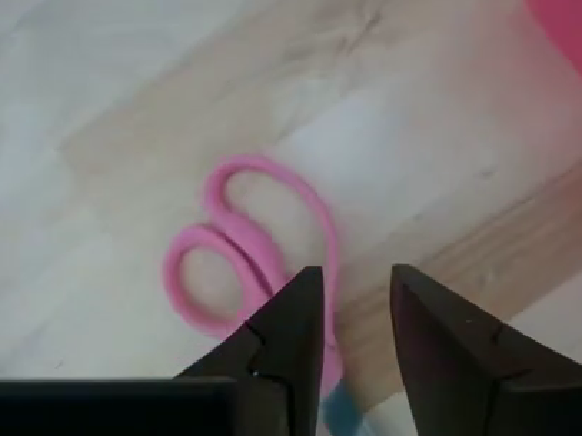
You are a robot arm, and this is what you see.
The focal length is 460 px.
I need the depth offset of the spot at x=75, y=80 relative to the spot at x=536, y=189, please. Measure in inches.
Approximately 0.9 in.
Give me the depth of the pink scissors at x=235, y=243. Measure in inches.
Approximately 6.0 in.
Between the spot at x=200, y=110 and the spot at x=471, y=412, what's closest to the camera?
The spot at x=471, y=412.
